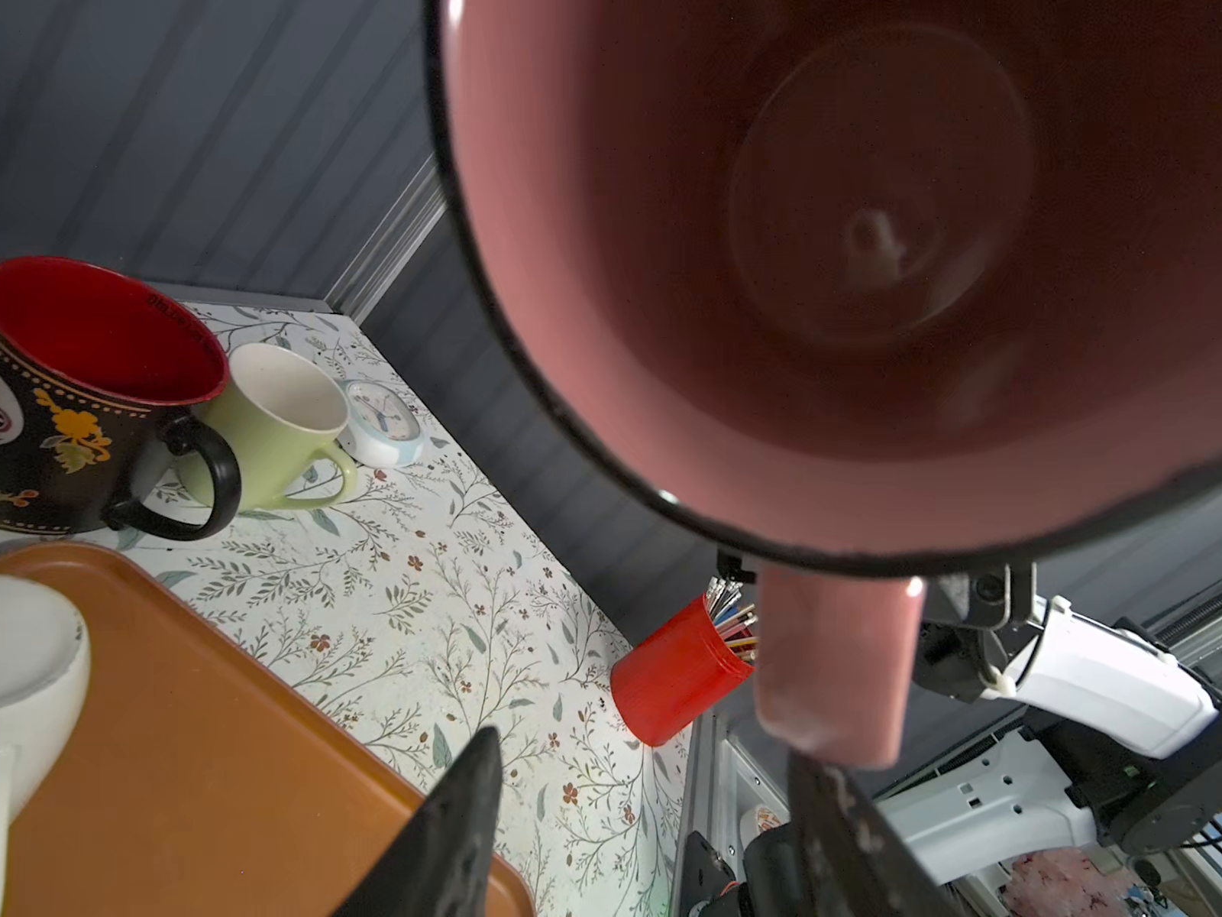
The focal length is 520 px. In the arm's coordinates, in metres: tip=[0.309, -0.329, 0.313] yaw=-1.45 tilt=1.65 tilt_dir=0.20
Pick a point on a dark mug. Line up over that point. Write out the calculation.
Dark mug: pixel (39, 393)
Where the gripper would land: below the picture
Offset right in the picture ≈ -0.226 m
Offset up in the picture ≈ 0.179 m
Picture right, in the arm's axes = (cos(yaw), sin(yaw)) = (cos(-1.45), sin(-1.45)) = (0.121, -0.993)
Picture up, in the arm's axes = (-sin(yaw), cos(yaw)) = (0.993, 0.121)
Move = offset right · picture right + offset up · picture up = -0.226 · (0.121, -0.993) + 0.179 · (0.993, 0.121) = (0.150, 0.246) m
Goal = tip + move = (0.309, -0.329) + (0.150, 0.246) = (0.459, -0.083) m
Distance to move = √(0.150² + 0.246²) = 0.288 m
Already lined up (within 0.02 m)? 0.288 ≥ 0.02, so no
